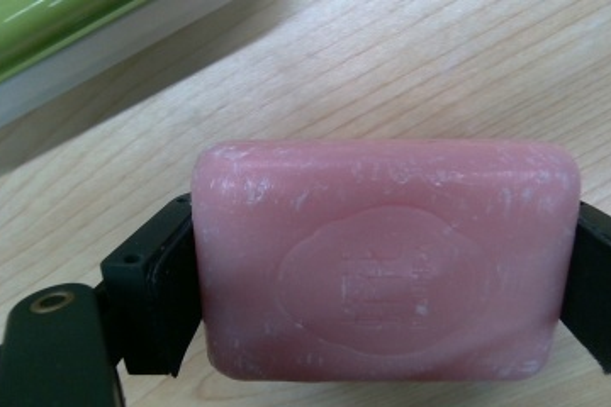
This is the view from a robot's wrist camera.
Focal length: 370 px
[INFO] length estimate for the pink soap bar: 7.5 centimeters
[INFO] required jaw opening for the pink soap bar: 5.0 centimeters
